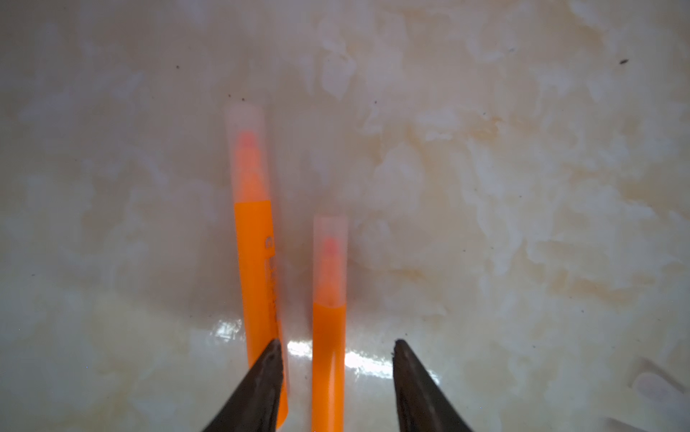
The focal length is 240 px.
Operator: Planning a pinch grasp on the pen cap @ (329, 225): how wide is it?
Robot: About 1.5 cm
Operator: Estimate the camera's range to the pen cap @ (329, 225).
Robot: About 11.3 cm
